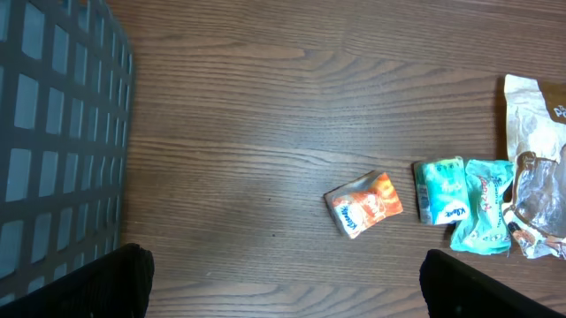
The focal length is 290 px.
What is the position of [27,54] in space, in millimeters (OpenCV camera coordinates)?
(-126, -52, 140)

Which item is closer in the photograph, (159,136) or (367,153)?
(159,136)

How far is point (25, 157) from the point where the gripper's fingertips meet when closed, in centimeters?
14.3

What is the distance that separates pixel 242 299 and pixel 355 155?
21.7 centimetres

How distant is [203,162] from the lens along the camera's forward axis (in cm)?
33.3

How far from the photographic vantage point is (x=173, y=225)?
32.8 cm

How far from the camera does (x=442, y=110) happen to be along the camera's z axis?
36.6 cm

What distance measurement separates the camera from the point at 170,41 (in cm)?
33.4

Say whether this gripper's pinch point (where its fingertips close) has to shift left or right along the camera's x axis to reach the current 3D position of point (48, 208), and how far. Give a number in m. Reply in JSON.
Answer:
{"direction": "left", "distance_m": 0.136}

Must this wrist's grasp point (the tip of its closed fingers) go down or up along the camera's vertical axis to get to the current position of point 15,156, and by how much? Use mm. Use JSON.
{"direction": "up", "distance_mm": 35}

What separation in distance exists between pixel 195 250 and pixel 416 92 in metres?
0.332

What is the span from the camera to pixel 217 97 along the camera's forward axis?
1.107ft

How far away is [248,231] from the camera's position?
0.336 metres

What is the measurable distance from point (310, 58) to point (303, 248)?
230 mm

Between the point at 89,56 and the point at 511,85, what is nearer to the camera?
the point at 89,56

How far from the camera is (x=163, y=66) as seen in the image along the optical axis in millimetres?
332

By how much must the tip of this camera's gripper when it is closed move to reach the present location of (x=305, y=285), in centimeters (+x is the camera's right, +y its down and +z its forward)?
(2.6, 11.6, 24.5)

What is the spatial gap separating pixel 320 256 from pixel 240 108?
201mm

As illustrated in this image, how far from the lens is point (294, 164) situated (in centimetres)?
34.4

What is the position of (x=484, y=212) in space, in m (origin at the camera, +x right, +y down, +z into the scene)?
(0.230, 0.061, 0.328)

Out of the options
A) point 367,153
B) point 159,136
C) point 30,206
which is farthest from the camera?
point 367,153

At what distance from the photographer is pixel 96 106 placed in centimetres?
22.1

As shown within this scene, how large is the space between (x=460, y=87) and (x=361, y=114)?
139 mm

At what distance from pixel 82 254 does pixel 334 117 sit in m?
0.281

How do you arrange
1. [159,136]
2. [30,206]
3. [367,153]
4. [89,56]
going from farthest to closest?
[367,153]
[159,136]
[89,56]
[30,206]

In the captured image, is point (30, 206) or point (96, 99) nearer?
point (30, 206)

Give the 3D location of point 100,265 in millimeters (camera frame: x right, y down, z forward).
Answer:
(-49, 28, 75)
